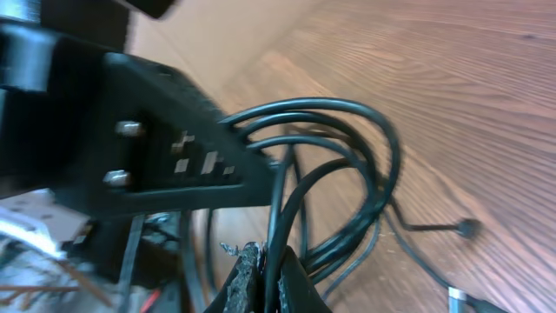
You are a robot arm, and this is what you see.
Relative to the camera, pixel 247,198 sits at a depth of 0.117m.
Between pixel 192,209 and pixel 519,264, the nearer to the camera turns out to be pixel 192,209.
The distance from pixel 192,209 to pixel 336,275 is 0.245m.
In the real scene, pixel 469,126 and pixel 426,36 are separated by 0.229m, point to point.
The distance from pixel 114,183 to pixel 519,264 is 0.299m.
